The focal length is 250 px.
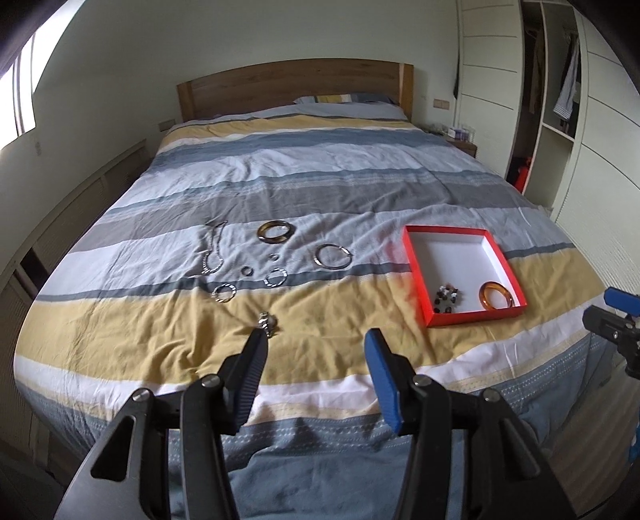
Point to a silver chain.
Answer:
(213, 252)

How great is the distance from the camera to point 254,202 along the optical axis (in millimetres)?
617

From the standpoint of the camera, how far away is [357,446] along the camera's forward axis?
0.217 meters

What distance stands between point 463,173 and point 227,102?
1.709m

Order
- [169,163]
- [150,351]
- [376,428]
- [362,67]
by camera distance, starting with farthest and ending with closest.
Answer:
1. [362,67]
2. [169,163]
3. [150,351]
4. [376,428]

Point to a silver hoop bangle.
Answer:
(332,256)

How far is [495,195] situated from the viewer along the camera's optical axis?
0.628 meters

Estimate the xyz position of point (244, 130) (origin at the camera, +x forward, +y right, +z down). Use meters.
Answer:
(1.263, -0.434, -0.832)

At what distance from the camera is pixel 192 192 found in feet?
2.329

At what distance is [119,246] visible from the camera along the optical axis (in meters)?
0.509

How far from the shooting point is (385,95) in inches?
60.36

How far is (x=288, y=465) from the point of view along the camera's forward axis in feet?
0.652

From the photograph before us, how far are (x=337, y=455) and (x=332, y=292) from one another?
24.5 cm

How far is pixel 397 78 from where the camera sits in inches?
56.56

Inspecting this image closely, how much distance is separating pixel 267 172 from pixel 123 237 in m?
0.510

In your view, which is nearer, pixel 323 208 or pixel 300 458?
pixel 300 458

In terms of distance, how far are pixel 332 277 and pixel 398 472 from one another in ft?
1.031

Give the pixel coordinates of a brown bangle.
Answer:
(275,231)

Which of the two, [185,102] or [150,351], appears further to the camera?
[185,102]

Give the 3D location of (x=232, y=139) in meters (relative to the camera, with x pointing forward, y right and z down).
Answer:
(1.192, -0.476, -0.733)
